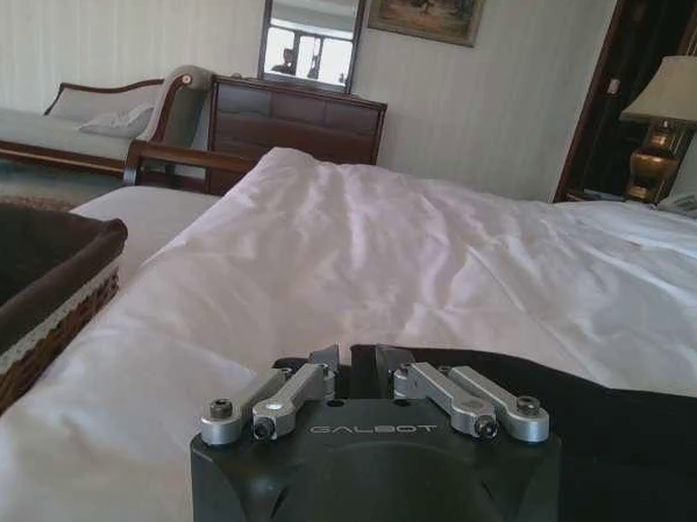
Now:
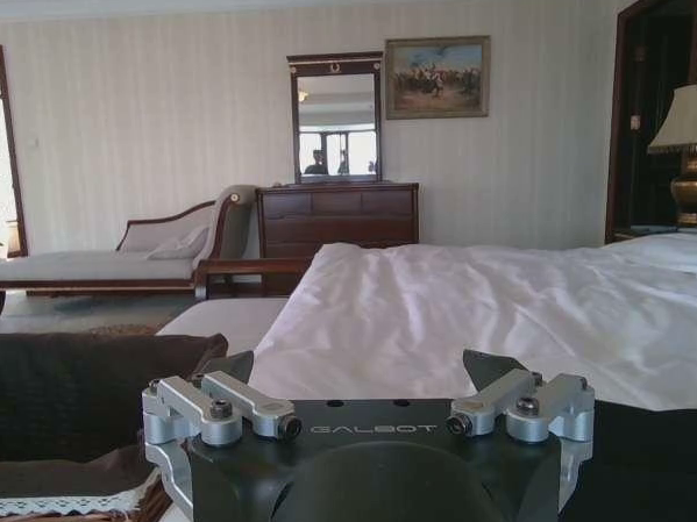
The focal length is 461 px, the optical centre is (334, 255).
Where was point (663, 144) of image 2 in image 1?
[637, 113]
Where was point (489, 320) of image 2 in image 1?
[438, 257]
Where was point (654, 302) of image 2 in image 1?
[604, 267]
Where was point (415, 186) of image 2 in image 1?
[384, 107]
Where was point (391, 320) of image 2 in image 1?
[331, 239]
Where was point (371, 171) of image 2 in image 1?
[341, 83]
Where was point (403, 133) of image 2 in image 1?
[382, 46]
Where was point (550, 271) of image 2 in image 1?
[505, 218]
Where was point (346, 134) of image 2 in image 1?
[321, 38]
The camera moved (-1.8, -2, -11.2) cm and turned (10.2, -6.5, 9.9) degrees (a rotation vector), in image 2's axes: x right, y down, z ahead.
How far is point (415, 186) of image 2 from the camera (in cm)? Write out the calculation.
Same point in image 1: (384, 107)
Lens distortion: small
Without the rotation = (384, 107) rotated by (-10.2, 6.5, -9.9) degrees = (416, 181)
Parallax in y = 181 - 186 = -5 px, too small to triangulate
Depth ≈ 326.0 cm
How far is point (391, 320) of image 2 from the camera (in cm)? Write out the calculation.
Same point in image 1: (331, 239)
Lens distortion: small
Without the rotation = (331, 239) rotated by (-10.2, 6.5, -9.9) degrees = (388, 318)
Parallax in x = 388 - 391 = -3 px, too small to triangulate
Depth ≈ 85.5 cm
